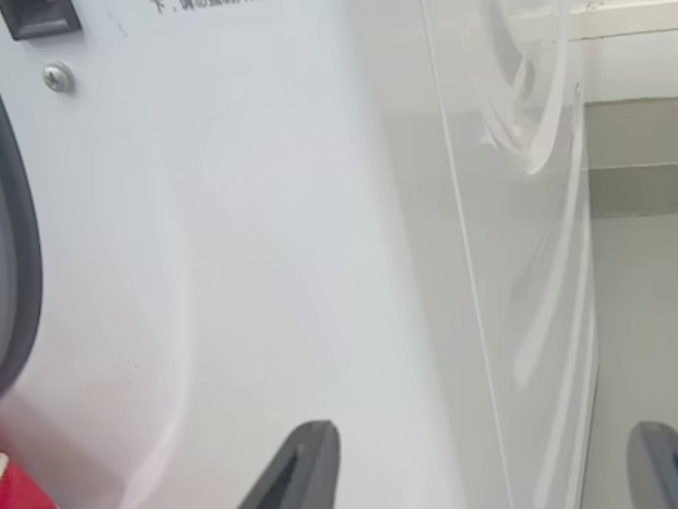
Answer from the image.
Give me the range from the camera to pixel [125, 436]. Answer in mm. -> 303 millimetres.
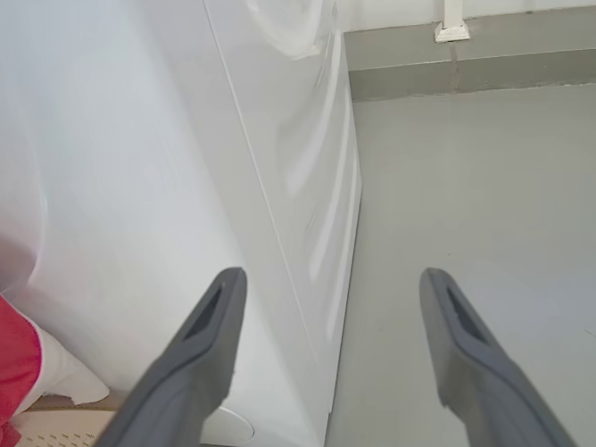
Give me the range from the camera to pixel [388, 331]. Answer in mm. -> 491 millimetres.
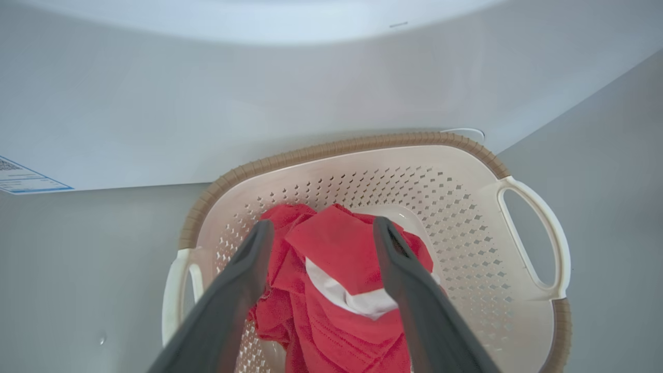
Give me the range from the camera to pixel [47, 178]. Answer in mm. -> 250 millimetres.
